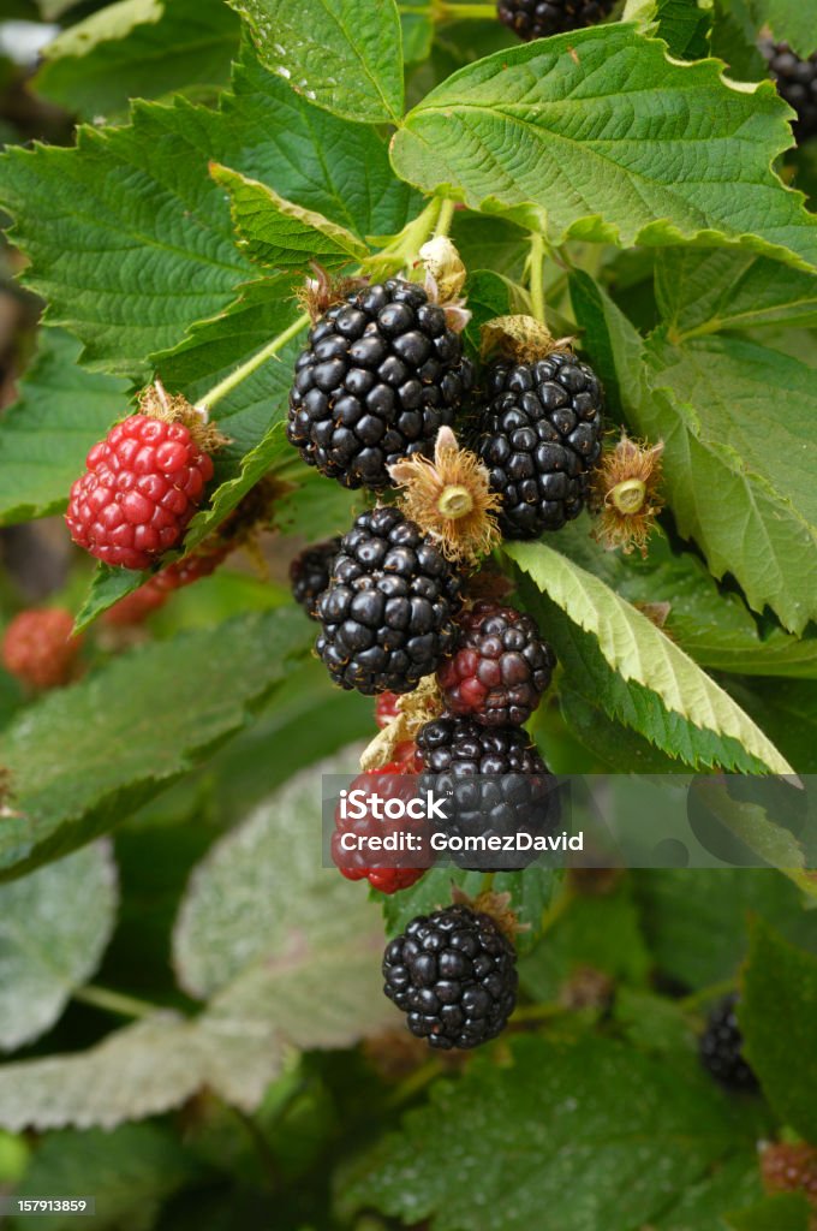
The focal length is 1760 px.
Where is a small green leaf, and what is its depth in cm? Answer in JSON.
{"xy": [643, 652], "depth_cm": 19.8}
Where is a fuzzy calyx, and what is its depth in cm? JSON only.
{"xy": [451, 499], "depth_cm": 19.9}
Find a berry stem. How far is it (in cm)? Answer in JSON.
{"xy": [255, 362], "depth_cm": 22.1}
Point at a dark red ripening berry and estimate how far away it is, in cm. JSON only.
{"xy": [138, 492], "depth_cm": 21.5}
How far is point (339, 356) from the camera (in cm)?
20.3
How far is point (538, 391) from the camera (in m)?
0.204
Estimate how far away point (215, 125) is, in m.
0.238
